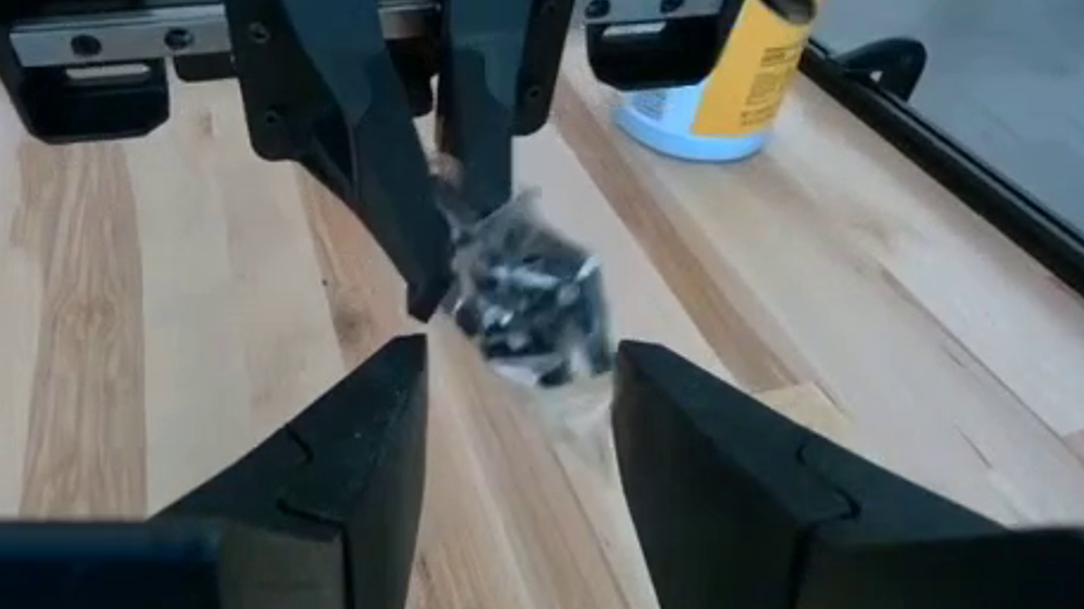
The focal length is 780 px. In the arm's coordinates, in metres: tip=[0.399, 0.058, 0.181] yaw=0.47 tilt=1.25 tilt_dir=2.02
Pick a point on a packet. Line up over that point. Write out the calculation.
Packet: pixel (531, 305)
Spot straight below the gripper: below the picture
Offset right in the picture ≈ 0.003 m
Offset up in the picture ≈ 0.017 m
Picture right, in the arm's axes = (cos(yaw), sin(yaw)) = (cos(0.47), sin(0.47)) = (0.892, 0.453)
Picture up, in the arm's axes = (-sin(yaw), cos(yaw)) = (-0.453, 0.892)
Move = offset right × picture right + offset up × picture up = 0.003 × (0.892, 0.453) + 0.017 × (-0.453, 0.892) = (-0.005, 0.017) m
Target = tip + move = (0.399, 0.058) + (-0.005, 0.017) = (0.394, 0.075) m
Distance to move = √((-0.005)² + 0.017²) = 0.018 m
Lined up before the move (within 0.02 m)? 0.018 < 0.02, so yes
